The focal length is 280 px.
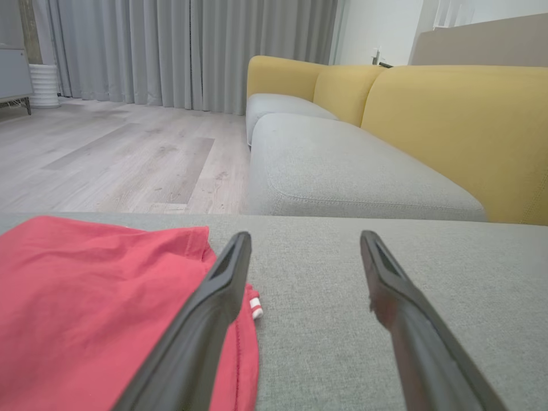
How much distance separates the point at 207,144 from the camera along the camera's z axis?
207.9 centimetres

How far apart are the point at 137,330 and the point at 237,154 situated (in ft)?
5.956

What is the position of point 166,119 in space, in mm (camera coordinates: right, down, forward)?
(-986, -802, 2734)

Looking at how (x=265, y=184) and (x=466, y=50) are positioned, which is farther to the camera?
(x=466, y=50)

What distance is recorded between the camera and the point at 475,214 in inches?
23.95

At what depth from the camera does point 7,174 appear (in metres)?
1.297

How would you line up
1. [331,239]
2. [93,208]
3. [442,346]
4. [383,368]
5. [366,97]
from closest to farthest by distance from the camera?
[442,346], [383,368], [331,239], [93,208], [366,97]

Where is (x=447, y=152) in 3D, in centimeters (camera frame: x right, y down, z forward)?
(55.9, -17.2, 84.8)

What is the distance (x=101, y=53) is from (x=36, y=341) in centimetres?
376.8

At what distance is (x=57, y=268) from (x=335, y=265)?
0.217 meters

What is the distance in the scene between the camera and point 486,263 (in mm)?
297

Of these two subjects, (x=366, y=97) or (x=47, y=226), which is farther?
(x=366, y=97)

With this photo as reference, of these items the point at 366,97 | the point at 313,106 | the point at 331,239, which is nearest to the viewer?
the point at 331,239

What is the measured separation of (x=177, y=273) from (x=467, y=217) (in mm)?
648

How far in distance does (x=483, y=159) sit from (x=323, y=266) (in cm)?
71.5

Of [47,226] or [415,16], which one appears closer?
[47,226]

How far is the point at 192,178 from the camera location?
4.798 feet

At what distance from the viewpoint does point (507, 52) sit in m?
0.981

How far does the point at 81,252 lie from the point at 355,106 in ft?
5.408

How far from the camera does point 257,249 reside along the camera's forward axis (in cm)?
29.5

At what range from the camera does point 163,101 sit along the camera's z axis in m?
3.334

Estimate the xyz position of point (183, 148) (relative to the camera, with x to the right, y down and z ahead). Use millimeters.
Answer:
(-592, -378, 1934)

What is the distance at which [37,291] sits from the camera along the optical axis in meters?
0.157
